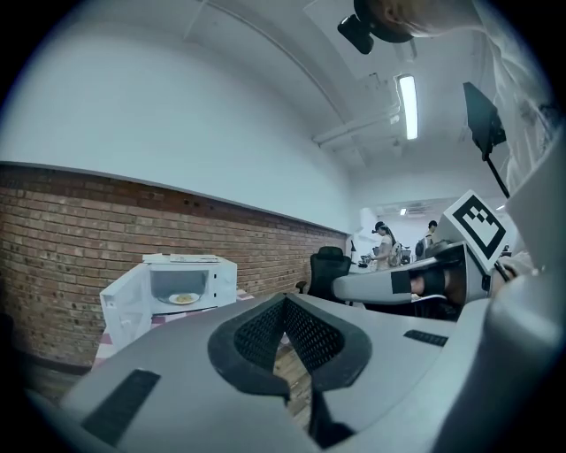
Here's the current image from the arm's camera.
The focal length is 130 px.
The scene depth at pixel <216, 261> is 0.6 m.
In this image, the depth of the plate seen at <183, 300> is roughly 0.5 m.
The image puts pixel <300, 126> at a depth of 1.7 m.
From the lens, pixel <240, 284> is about 1.1 m away.
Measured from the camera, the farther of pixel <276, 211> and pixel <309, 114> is pixel <309, 114>.
